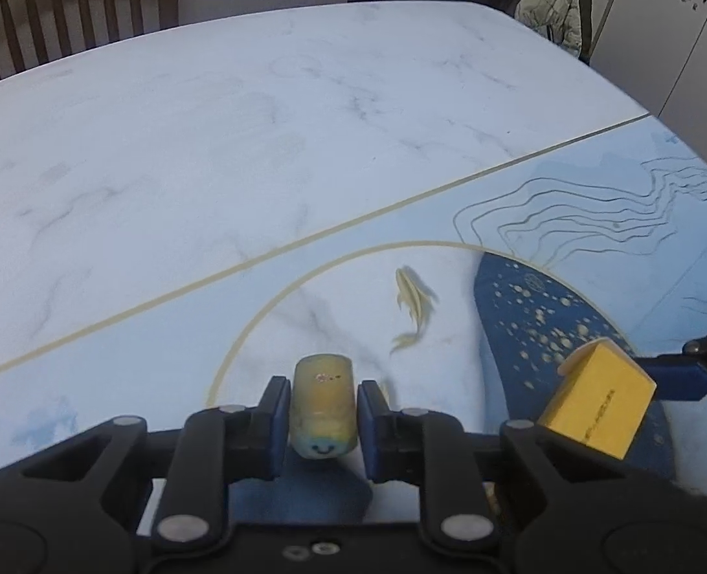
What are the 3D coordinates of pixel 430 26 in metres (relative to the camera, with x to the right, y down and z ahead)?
(0.086, -0.279, 0.462)

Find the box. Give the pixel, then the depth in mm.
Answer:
(597, 409), 151 mm

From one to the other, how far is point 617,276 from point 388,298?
160 millimetres

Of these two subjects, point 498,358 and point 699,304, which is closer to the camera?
point 498,358

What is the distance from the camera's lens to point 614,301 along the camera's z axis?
0.269m

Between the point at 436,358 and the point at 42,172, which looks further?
the point at 42,172

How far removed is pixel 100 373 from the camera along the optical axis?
0.198 metres

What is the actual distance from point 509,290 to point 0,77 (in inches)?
38.70

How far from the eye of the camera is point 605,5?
1570 mm

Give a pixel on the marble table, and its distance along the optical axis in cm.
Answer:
(208, 147), 29.7 cm

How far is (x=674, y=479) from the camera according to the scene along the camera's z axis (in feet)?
0.667

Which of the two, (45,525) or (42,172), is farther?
(42,172)

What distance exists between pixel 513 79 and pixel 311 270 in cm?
31.1

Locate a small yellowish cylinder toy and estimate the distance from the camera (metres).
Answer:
(323, 412), 0.144 metres

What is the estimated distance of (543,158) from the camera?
345 millimetres

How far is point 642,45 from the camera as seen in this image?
152.6 centimetres

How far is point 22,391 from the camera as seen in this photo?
184 millimetres

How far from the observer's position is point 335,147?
0.312 m

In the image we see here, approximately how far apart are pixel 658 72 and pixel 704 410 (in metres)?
1.894

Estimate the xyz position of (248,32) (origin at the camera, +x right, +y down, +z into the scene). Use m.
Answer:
(-0.095, -0.237, 0.399)
